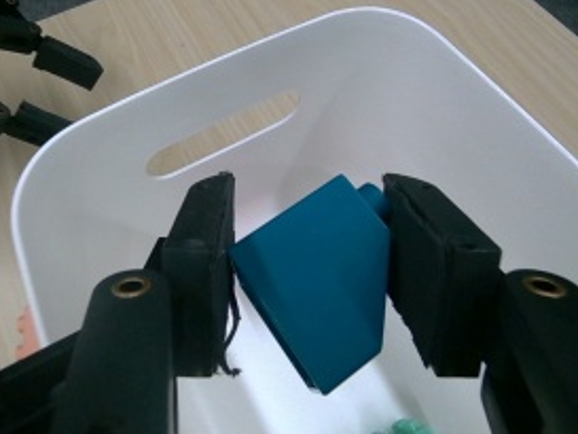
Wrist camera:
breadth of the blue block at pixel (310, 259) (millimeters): 28
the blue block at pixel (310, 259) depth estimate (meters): 0.090
